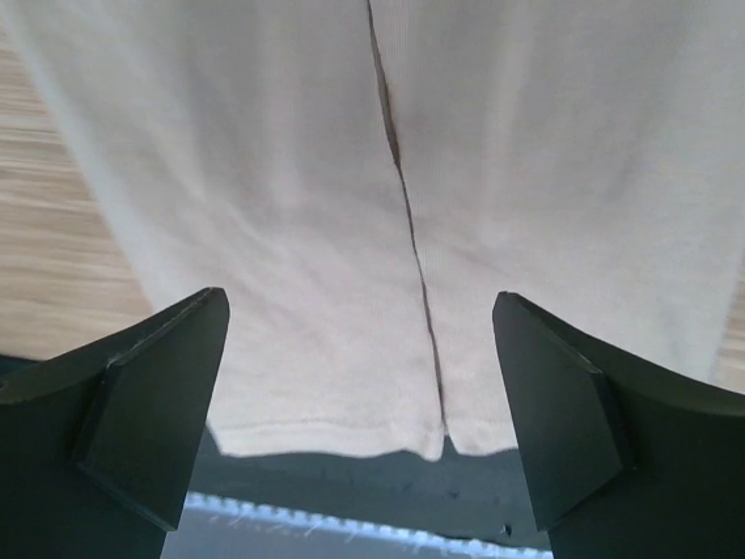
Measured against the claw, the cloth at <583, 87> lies right.
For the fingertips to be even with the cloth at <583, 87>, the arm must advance 4.6 centimetres.
